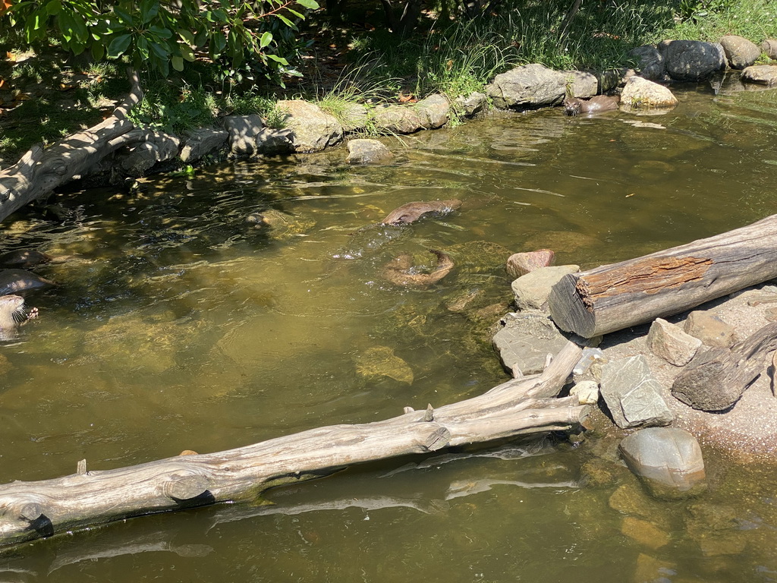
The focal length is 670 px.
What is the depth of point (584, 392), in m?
4.438
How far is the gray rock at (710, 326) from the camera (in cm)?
468.4
